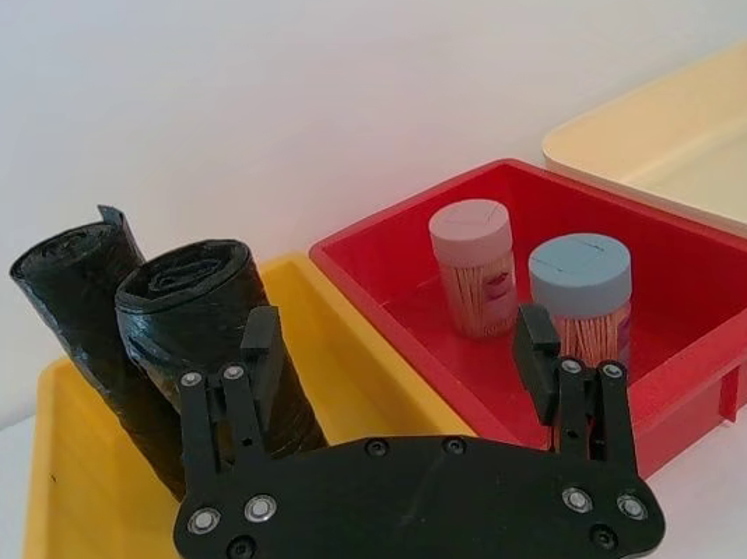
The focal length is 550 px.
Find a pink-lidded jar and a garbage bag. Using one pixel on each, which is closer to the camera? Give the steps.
Pink-lidded jar: pixel (473, 264), depth ≈ 32.6 cm
Garbage bag: pixel (193, 299), depth ≈ 17.4 cm
Compare the depths: 17.4 < 32.6
Answer: garbage bag
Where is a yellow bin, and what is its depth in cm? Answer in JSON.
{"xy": [59, 494], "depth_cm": 24.6}
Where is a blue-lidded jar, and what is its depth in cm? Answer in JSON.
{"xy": [579, 292], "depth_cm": 25.6}
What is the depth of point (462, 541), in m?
0.10
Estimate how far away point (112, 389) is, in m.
0.24
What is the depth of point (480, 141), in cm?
51.7
